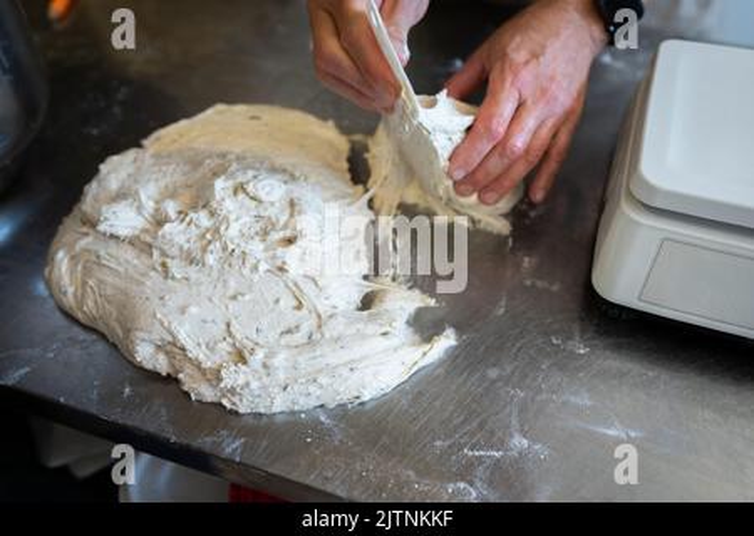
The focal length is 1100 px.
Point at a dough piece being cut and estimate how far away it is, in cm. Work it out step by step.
Location: (238, 267)
Opposite edges: (87, 186), (429, 360)
Size in the image = sqrt((429 - 87)**2 + (360 - 186)**2) = 384 px
Real size ~ 31.0 cm
Depth = focal length * real size / size in the image = 1100 * 31.0 / 384 = 88.8 cm
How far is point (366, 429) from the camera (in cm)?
83.7
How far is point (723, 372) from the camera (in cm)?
86.6
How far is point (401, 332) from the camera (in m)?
0.88
